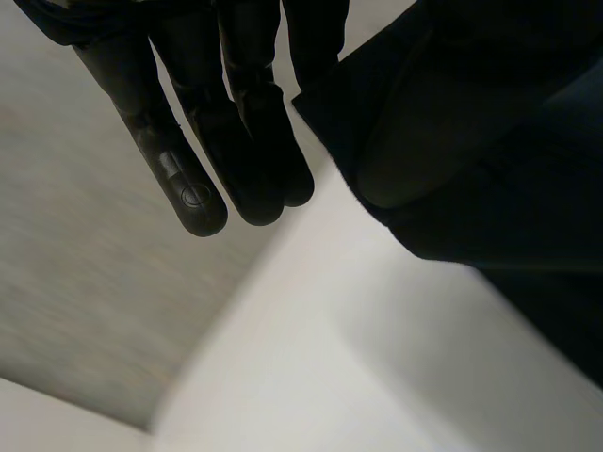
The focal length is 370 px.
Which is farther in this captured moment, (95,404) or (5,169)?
(95,404)

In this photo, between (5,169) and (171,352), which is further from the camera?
(171,352)

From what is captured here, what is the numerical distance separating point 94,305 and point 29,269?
0.335ft

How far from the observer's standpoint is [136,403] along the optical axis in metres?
0.622

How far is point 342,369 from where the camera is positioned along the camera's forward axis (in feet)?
0.973

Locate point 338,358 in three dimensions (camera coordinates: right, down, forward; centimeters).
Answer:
(3.0, 10.8, 30.8)

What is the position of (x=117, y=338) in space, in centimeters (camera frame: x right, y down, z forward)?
(-29.8, 17.6, 59.2)

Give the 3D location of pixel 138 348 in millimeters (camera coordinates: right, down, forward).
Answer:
(-271, 198, 606)

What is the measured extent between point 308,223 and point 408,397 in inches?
12.38

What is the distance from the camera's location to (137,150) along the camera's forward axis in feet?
1.799

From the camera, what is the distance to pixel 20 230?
0.517 m

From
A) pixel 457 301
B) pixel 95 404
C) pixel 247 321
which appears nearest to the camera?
pixel 457 301

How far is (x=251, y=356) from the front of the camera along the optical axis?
430mm

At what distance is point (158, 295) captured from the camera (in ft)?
1.970

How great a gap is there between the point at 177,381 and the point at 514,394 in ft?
1.721

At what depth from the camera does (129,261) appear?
575 mm

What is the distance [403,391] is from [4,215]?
0.562 metres

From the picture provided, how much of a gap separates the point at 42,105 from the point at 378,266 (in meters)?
0.495

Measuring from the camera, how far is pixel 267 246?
60.9 cm

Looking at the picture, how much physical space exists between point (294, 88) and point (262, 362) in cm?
43.4

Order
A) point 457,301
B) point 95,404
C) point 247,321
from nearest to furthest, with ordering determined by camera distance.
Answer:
point 457,301 < point 247,321 < point 95,404

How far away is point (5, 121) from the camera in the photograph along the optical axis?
487mm

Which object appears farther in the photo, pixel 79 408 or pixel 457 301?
pixel 79 408
